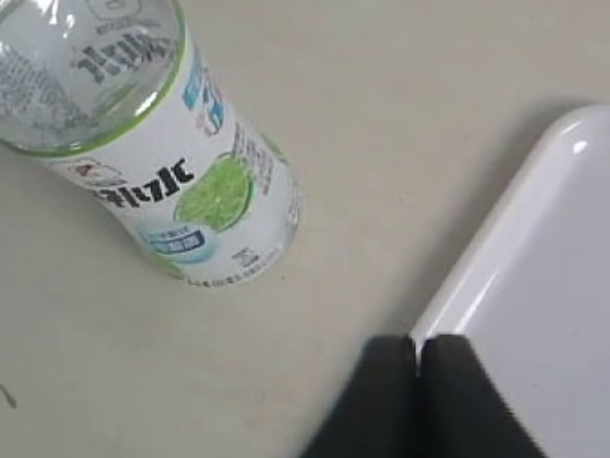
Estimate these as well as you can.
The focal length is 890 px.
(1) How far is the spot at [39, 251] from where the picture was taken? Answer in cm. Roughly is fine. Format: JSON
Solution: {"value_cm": 44}
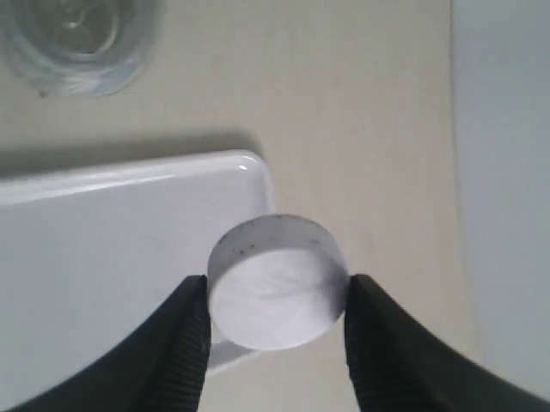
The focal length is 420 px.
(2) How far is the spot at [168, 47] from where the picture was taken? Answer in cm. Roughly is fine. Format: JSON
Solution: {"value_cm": 34}
